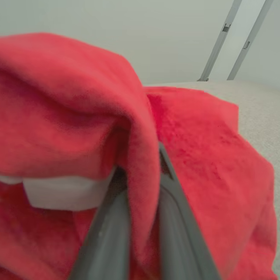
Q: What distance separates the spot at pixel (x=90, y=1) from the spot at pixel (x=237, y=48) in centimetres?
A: 80.3 cm.
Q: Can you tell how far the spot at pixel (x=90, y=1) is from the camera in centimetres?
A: 55.1 cm.
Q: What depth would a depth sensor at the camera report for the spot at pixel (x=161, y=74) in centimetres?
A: 91.8 cm.
